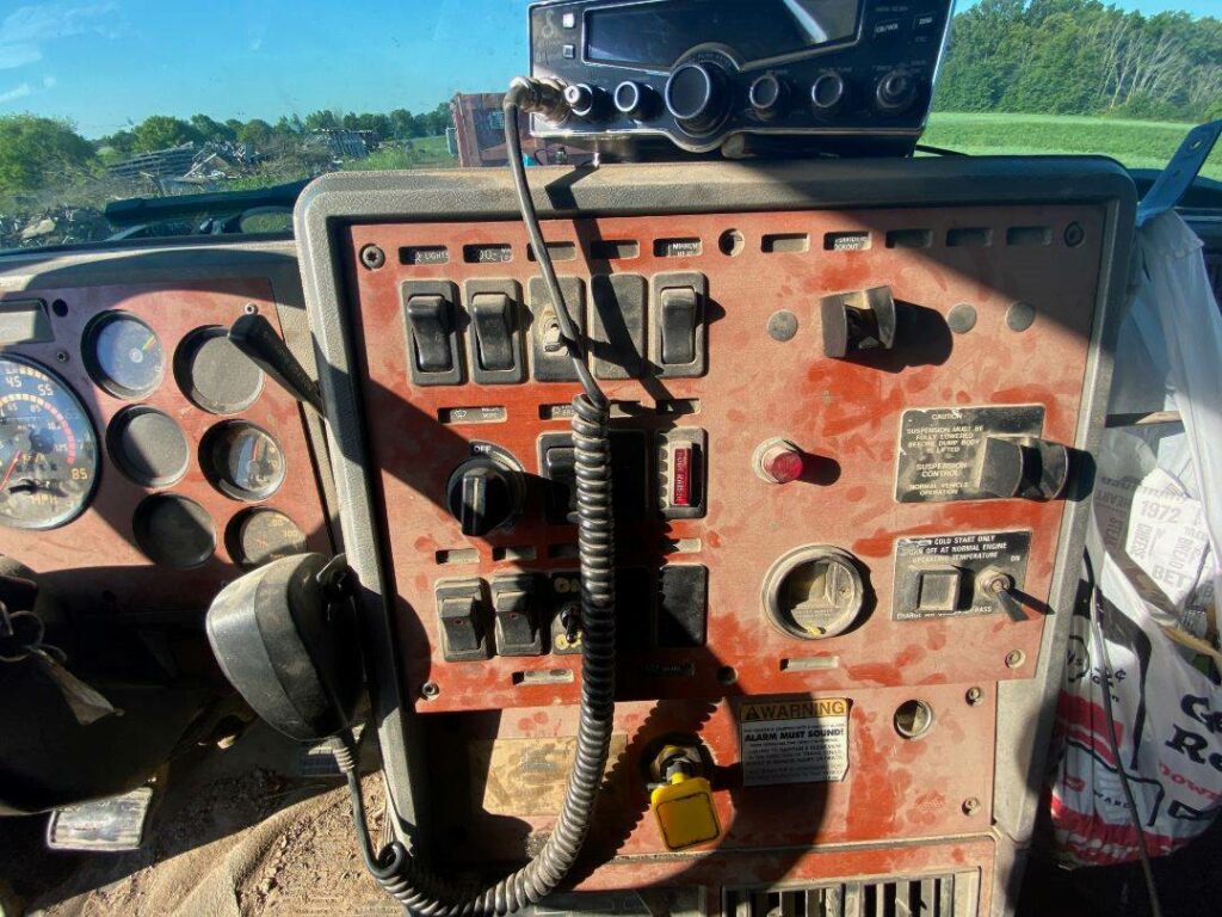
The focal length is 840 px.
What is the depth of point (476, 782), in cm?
55.7
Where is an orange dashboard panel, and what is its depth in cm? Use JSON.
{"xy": [727, 443], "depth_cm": 46.4}
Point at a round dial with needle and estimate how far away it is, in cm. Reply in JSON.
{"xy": [123, 355], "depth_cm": 59.7}
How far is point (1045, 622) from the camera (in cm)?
50.7
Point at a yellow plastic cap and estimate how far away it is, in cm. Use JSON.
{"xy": [685, 812], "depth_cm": 50.2}
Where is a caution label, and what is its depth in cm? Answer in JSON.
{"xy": [794, 740], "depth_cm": 55.0}
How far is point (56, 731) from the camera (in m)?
0.546
